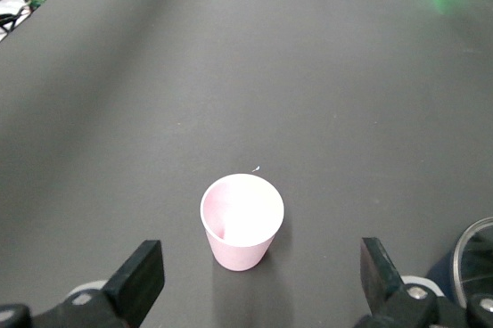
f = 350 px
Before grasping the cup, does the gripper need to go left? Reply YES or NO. YES
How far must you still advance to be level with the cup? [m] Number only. 0.192
